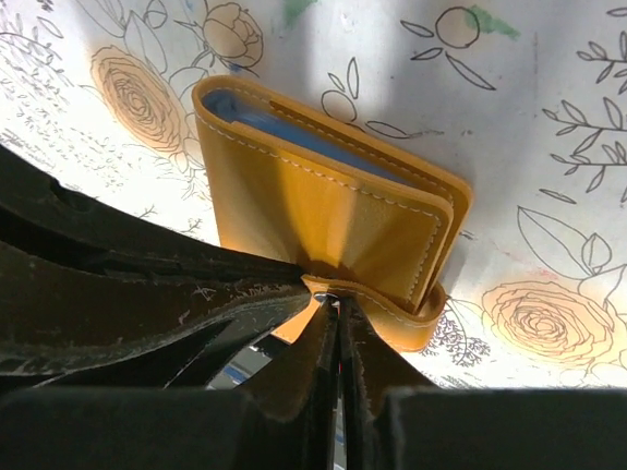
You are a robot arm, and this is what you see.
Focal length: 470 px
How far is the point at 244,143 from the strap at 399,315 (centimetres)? about 6.5 centimetres
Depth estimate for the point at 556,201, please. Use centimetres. about 10.2 centimetres
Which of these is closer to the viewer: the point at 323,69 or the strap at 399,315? the point at 323,69
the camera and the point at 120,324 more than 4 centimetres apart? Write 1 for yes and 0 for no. 1
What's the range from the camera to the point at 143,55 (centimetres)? about 14.4 centimetres
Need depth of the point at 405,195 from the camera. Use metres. about 0.106 metres
